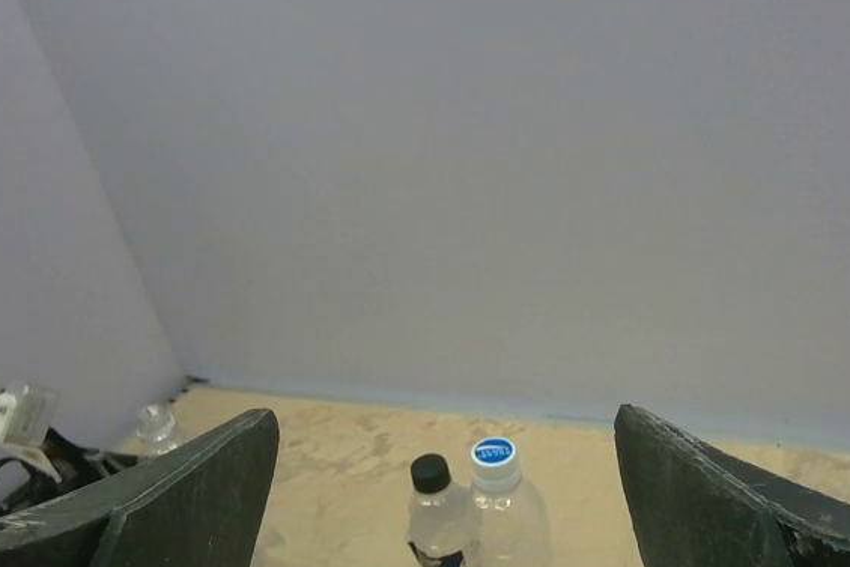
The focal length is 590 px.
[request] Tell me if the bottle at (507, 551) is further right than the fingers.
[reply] Yes.
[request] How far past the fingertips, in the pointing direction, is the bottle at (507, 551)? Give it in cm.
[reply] 6.3 cm or so.
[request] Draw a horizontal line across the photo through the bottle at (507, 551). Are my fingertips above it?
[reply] Yes.
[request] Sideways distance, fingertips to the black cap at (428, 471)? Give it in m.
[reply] For the black cap at (428, 471): 0.014 m left.
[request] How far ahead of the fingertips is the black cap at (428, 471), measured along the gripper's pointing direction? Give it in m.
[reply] Something like 0.137 m.
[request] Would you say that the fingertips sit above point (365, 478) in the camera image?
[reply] Yes.
